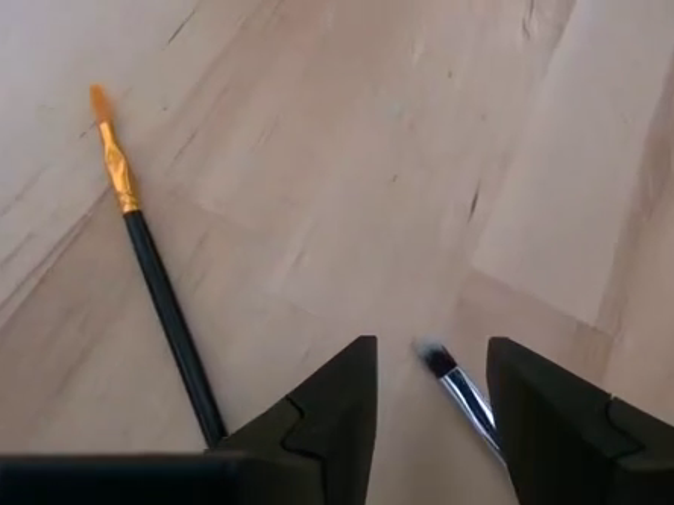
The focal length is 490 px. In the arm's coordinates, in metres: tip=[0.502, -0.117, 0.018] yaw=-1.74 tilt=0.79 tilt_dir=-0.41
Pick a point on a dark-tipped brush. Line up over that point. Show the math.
Dark-tipped brush: at (462, 393)
Where the gripper would land: (419, 375)
Offset right in the picture ≈ 0.011 m
Offset up in the picture ≈ -0.004 m
Picture right, in the arm's axes = (cos(yaw), sin(yaw)) = (cos(-1.74), sin(-1.74)) = (-0.168, -0.986)
Picture up, in the arm's axes = (-sin(yaw), cos(yaw)) = (0.986, -0.168)
Move = offset right × picture right + offset up × picture up = 0.011 × (-0.168, -0.986) + (-0.004) × (0.986, -0.168) = (-0.006, -0.010) m
Target = tip + move = (0.502, -0.117) + (-0.006, -0.010) = (0.496, -0.127) m
Distance to move = √((-0.006)² + (-0.010)²) = 0.012 m
Lined up to begin with (within 0.02 m)? 0.012 < 0.02, so yes
